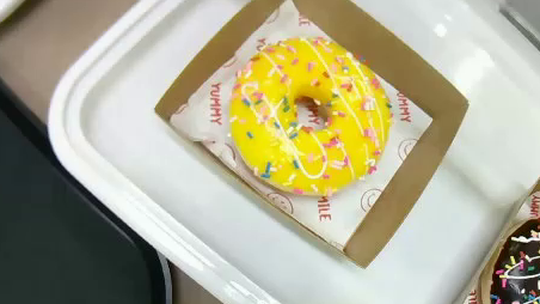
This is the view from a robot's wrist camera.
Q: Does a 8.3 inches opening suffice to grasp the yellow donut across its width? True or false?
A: true
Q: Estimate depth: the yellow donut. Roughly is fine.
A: 9 inches
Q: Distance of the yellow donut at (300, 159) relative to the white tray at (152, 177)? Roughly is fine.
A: 3 inches
